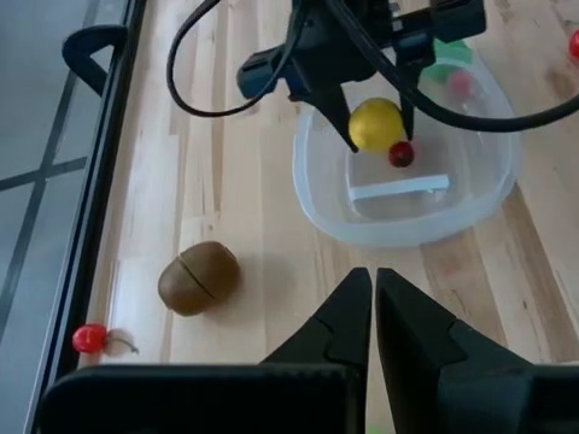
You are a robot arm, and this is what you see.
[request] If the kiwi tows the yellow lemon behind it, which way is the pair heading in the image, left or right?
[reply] left
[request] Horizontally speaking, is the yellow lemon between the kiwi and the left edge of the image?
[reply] no
